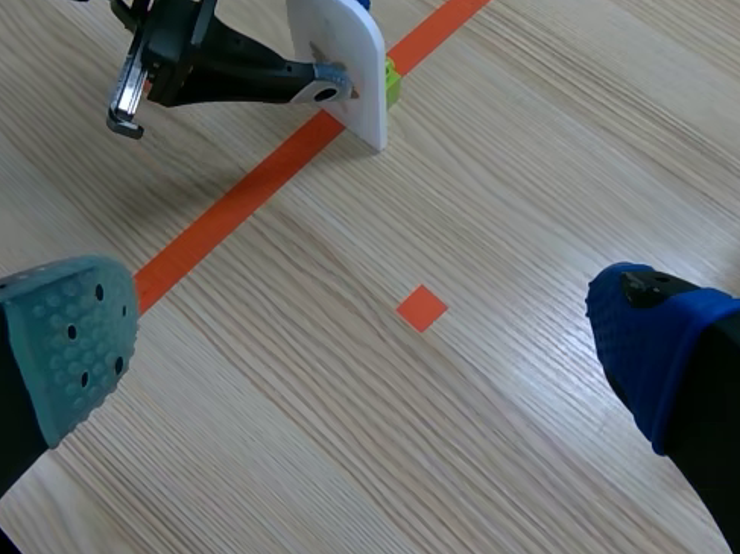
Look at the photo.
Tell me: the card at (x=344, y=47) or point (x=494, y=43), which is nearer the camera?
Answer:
the card at (x=344, y=47)
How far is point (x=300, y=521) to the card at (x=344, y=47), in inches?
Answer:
The distance is about 9.0 inches.
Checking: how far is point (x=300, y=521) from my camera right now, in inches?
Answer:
Looks like 11.1 inches.
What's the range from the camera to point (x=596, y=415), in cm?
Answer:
Estimated at 29.2 centimeters.
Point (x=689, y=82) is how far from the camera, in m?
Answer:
Approximately 0.356 meters.
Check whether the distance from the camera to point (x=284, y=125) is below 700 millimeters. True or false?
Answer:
True
